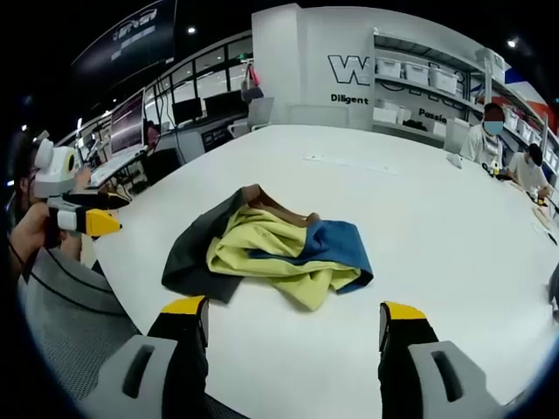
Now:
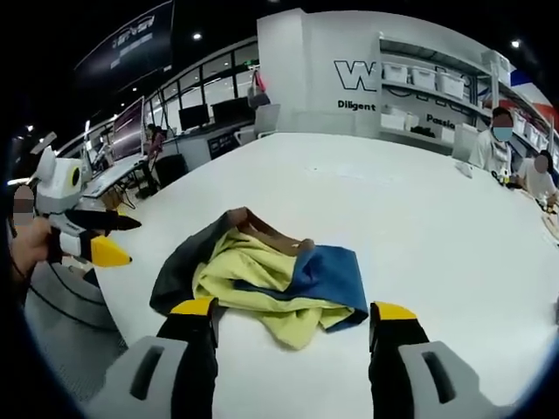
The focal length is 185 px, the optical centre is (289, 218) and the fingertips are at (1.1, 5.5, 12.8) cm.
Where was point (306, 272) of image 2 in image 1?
[316, 240]
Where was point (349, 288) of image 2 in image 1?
[354, 254]
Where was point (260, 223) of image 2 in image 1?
[270, 200]
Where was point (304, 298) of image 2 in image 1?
[316, 261]
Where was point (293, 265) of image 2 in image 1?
[305, 234]
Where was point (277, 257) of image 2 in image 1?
[289, 228]
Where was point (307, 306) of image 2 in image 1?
[320, 268]
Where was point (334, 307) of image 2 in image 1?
[342, 269]
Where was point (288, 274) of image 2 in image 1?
[301, 241]
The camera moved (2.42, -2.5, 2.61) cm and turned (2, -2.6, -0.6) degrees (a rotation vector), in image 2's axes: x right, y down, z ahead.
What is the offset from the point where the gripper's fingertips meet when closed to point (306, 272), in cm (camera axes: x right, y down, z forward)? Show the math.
In image 1: (316, 240)
Lens distortion: too large to triangulate
Depth ≈ 19.7 cm
Right of the camera ≈ 1.8 cm
Down from the camera ≈ 6.0 cm
Offset = (right, down, depth) − fingertips = (1.8, 6.0, 19.7) − (1.1, 5.5, 12.8) = (0.7, 0.5, 6.9) cm
Would closing now pinch that exact spot? no
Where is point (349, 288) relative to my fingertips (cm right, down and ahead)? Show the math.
In image 1: (354, 254)
Lens distortion: too large to triangulate
Depth ≈ 18.6 cm
Right of the camera ≈ 6.7 cm
Down from the camera ≈ 7.8 cm
Offset = (right, down, depth) − fingertips = (6.7, 7.8, 18.6) − (1.1, 5.5, 12.8) = (5.6, 2.3, 5.8) cm
Would closing now pinch that exact spot? no
